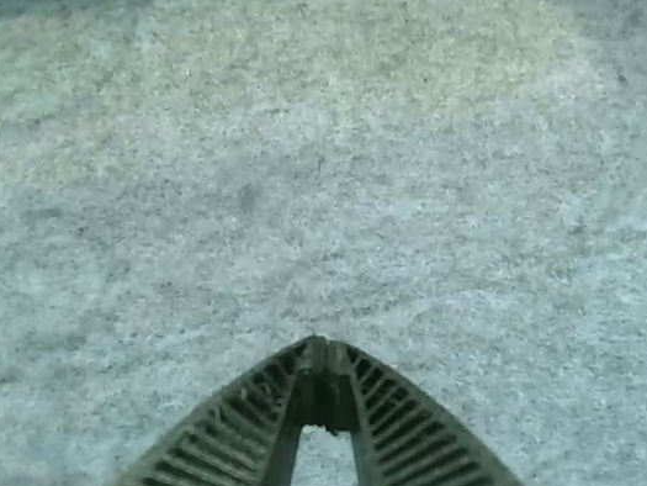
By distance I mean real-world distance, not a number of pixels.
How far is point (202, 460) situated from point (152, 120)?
165 millimetres

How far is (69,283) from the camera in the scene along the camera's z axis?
0.196m

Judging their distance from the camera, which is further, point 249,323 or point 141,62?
point 141,62

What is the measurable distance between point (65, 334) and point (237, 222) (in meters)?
0.066

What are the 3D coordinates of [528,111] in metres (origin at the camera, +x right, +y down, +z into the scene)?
(0.079, -0.051, 0.212)

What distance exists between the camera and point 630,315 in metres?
0.176

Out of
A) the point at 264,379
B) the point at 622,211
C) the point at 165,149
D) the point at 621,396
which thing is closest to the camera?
the point at 264,379

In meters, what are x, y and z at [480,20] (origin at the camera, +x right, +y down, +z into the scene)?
(0.066, -0.094, 0.233)

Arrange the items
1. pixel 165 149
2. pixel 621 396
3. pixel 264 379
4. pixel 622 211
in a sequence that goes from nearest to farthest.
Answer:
pixel 264 379
pixel 621 396
pixel 622 211
pixel 165 149

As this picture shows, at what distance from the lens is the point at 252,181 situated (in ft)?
0.678

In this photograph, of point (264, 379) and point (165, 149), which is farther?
point (165, 149)

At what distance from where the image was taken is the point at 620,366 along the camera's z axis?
0.555ft

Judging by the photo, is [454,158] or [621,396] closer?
[621,396]

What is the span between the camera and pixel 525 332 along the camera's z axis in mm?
176

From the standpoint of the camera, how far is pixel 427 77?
0.222 meters

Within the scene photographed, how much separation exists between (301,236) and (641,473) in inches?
5.06

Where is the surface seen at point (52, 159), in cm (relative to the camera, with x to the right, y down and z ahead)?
(-10.2, -3.1, 21.8)

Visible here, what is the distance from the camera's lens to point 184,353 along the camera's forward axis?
0.182 metres

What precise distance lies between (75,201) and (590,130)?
193 mm

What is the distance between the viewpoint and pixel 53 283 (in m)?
0.196

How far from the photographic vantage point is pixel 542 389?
16.8 centimetres

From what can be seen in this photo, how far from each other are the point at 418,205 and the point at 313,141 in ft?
0.156

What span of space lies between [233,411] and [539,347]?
0.113 meters
